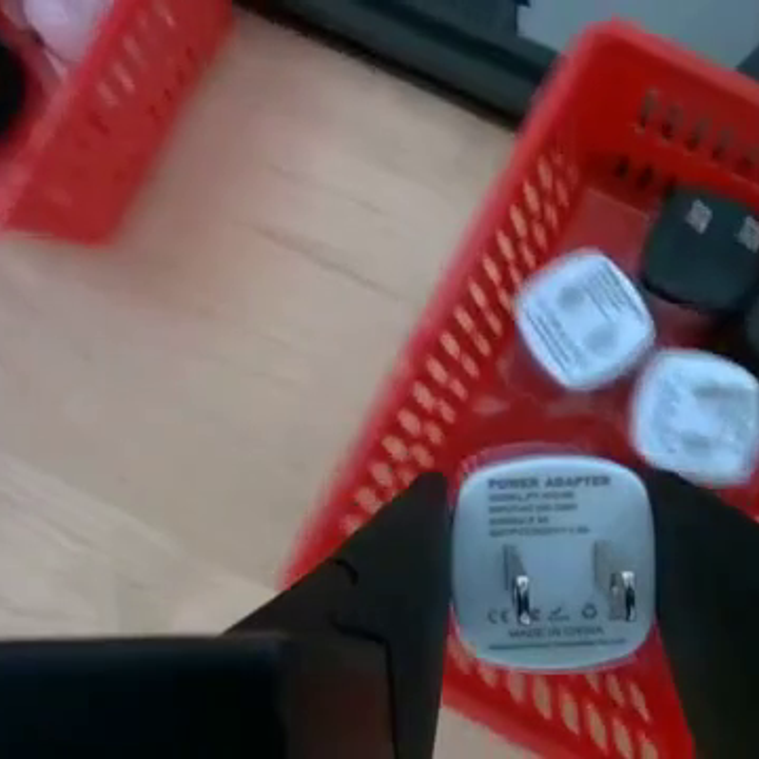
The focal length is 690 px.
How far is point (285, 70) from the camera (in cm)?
21.5
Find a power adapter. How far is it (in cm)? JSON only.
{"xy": [549, 563], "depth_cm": 9.1}
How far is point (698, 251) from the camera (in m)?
0.167
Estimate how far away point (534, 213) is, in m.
0.168
